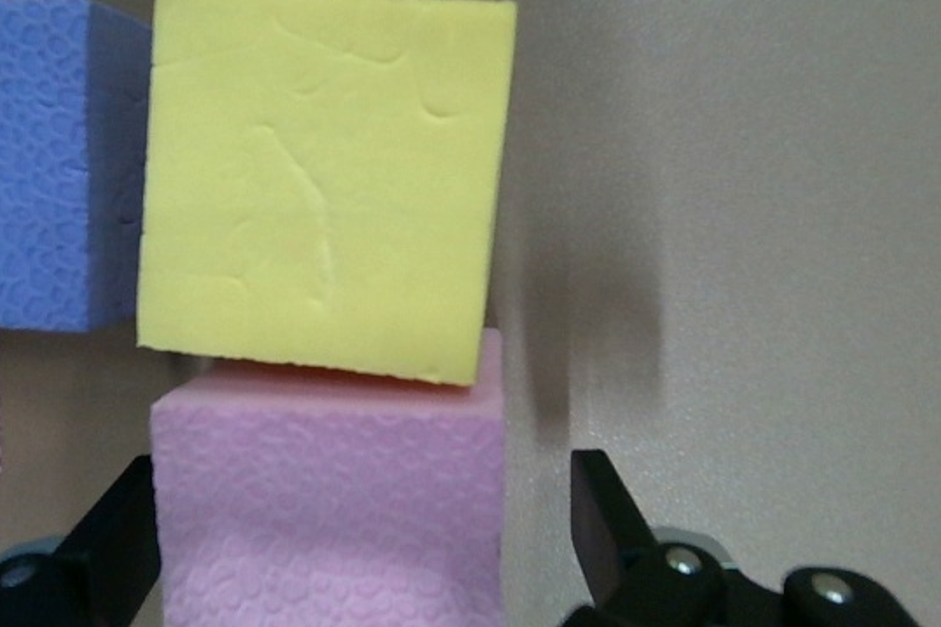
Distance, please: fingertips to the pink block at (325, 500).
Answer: Distance is 5.2 centimeters.
